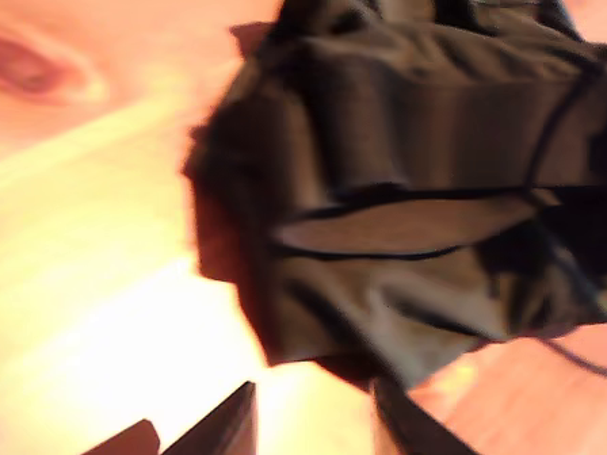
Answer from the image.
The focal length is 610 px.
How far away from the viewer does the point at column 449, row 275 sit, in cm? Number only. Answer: 19.8
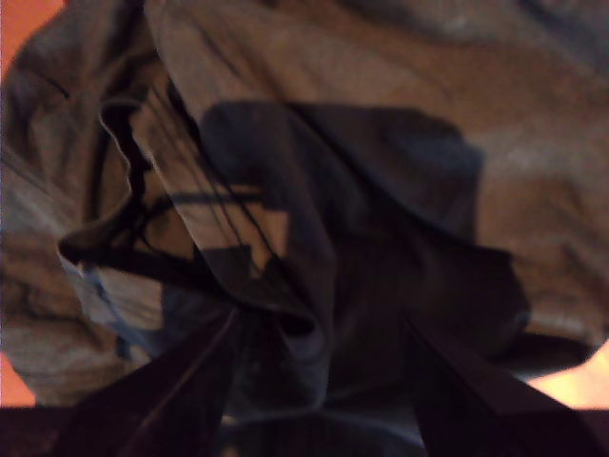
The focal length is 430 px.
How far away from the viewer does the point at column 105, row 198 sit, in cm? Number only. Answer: 18.2
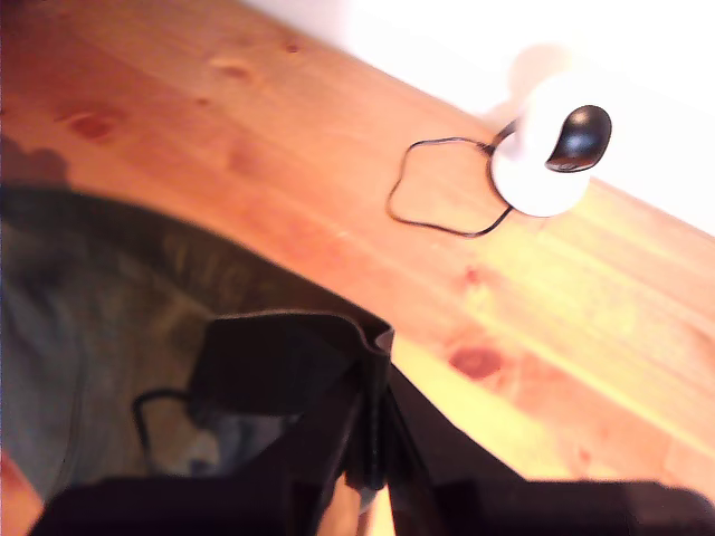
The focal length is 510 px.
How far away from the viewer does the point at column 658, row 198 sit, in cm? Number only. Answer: 46.3
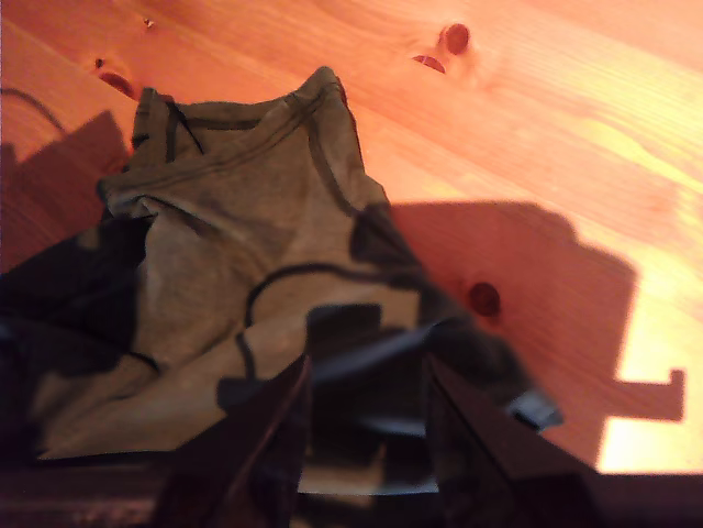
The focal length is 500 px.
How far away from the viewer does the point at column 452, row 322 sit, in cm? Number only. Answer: 20.7
